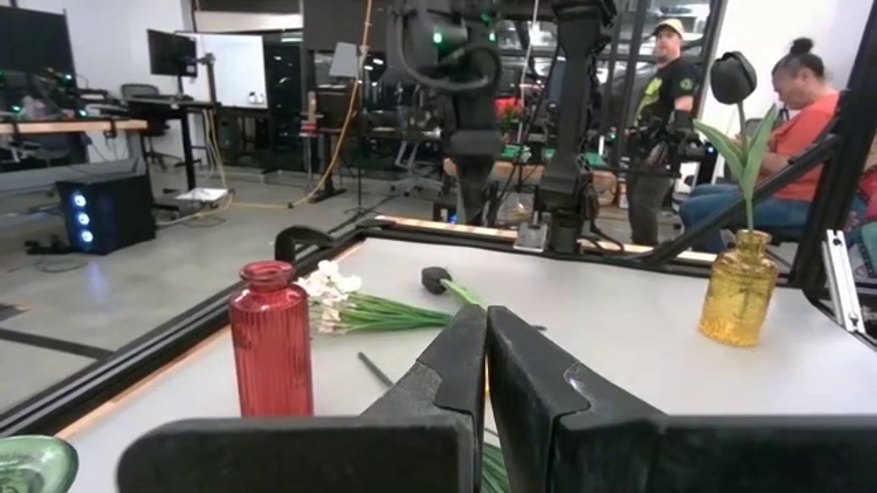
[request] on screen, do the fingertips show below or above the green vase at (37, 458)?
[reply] above
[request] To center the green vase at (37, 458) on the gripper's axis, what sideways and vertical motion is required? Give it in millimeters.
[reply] left by 138 mm, down by 54 mm
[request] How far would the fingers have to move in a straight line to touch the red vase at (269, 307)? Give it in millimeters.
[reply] 217 mm
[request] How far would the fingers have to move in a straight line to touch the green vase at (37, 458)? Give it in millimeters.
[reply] 149 mm
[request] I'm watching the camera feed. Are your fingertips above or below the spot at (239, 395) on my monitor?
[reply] above
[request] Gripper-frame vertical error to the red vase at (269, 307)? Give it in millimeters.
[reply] down by 77 mm
